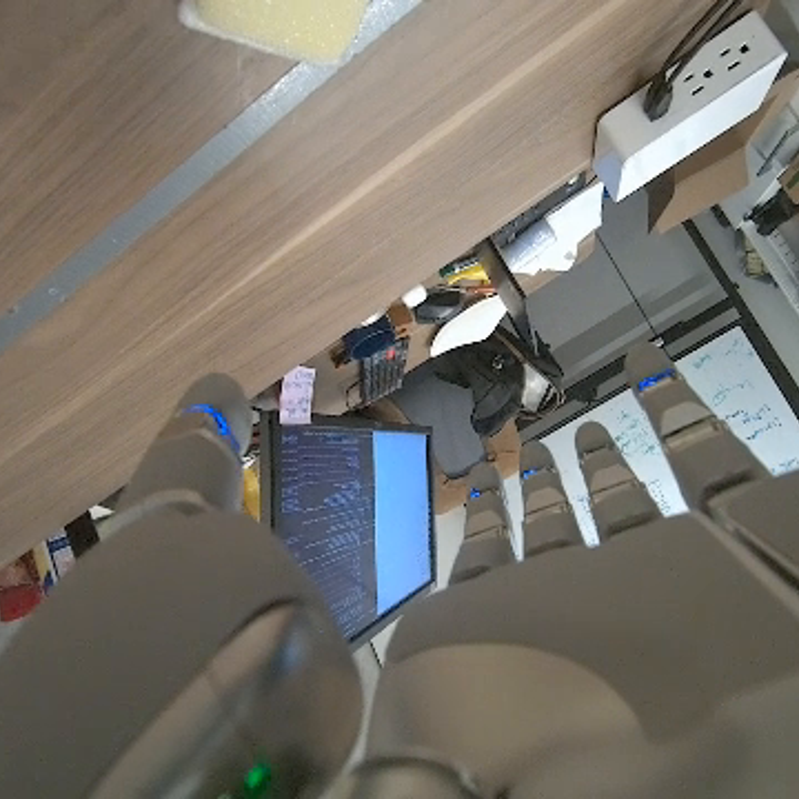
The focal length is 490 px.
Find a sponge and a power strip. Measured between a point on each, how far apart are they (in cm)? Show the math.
Sponge: at (289, 34), depth ≈ 21.9 cm
Power strip: at (724, 81), depth ≈ 39.3 cm
Difference across the image ≈ 31.1 cm
Depth difference = 39.3 - 21.9 = 17.4 cm
Distance = √(difference across the image² + depth difference²) = √(31.1² + 17.4²) = 35.6 cm
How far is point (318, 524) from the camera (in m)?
0.772
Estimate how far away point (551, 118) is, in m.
0.389
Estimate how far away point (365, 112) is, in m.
0.297
